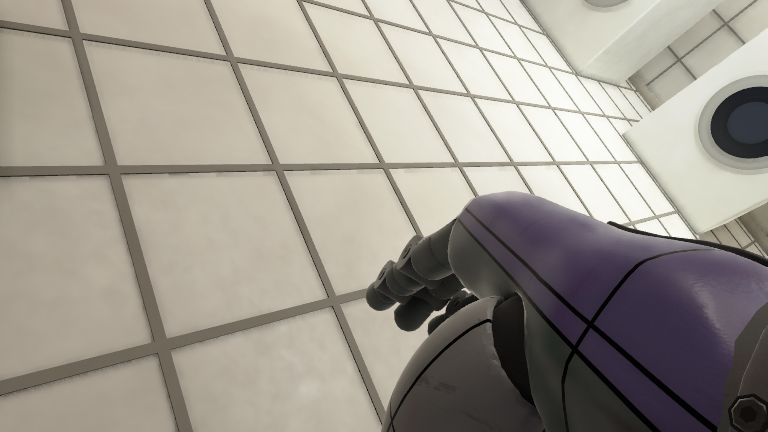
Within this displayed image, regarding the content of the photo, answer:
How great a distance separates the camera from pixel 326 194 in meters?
1.004

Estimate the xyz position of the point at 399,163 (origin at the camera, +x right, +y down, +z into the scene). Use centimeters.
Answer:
(4.0, -13.4, 120.9)

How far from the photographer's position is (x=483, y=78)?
6.039 feet

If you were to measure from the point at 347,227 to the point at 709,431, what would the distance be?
94.3cm

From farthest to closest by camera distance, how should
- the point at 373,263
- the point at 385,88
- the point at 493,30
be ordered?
the point at 493,30
the point at 385,88
the point at 373,263

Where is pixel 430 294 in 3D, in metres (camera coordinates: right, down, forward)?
(0.021, 0.035, 0.210)

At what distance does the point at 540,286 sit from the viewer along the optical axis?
8.2 centimetres

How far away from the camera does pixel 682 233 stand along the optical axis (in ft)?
7.167

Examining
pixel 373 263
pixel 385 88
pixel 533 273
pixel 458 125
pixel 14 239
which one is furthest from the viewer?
pixel 458 125

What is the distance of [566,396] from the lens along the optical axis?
0.067m

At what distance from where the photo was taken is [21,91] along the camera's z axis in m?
0.744

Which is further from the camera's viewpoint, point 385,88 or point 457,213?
point 385,88

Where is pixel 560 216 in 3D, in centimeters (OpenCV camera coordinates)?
(3.8, 0.0, 10.2)

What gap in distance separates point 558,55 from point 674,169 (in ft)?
2.835

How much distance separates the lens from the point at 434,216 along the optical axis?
1.178 meters

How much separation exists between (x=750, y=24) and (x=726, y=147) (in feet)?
4.089

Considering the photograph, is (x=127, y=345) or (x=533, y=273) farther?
(x=127, y=345)

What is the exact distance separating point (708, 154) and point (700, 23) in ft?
4.335

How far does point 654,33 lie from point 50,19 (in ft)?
9.156

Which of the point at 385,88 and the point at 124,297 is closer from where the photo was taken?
the point at 124,297

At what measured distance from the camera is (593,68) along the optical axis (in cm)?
264.9

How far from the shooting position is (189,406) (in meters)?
0.637

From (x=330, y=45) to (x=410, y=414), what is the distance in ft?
4.455
